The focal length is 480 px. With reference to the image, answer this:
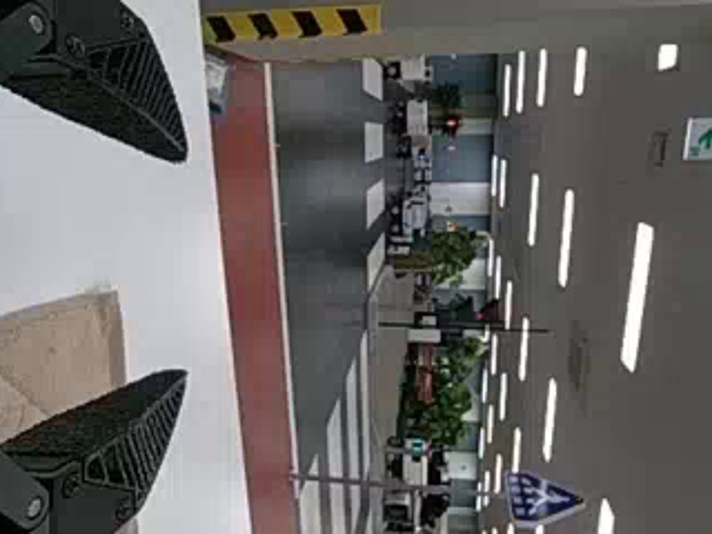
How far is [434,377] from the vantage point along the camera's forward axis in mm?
11933

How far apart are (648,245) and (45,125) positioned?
423.8 centimetres

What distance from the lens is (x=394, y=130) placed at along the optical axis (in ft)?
32.99

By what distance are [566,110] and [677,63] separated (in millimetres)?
3252

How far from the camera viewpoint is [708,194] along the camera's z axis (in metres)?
2.90

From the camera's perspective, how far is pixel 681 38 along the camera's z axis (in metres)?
2.22

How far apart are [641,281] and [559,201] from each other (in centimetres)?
309.5

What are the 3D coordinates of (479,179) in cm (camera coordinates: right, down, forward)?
(304.0, -216.3, 1175.9)

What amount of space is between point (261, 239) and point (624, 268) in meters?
3.26

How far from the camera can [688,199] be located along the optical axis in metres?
3.15

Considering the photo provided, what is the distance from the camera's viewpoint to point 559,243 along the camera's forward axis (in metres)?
6.64

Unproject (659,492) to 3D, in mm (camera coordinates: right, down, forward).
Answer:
(2254, 1678, 3484)

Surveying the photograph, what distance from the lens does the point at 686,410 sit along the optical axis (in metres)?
3.12

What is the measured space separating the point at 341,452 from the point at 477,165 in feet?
27.52

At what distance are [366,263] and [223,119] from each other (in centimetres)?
445.5

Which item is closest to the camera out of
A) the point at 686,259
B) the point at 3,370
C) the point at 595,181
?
the point at 3,370

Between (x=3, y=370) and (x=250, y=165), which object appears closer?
(x=3, y=370)

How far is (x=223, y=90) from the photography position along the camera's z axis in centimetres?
203.1

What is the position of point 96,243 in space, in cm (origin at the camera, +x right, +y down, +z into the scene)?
(-19.5, -1.8, 36.7)

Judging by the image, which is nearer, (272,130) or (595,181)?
(272,130)

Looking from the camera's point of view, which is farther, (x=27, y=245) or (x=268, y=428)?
(x=268, y=428)

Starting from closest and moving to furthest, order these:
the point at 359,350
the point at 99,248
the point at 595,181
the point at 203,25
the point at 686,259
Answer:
the point at 99,248, the point at 203,25, the point at 686,259, the point at 595,181, the point at 359,350

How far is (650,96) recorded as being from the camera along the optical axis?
3751mm
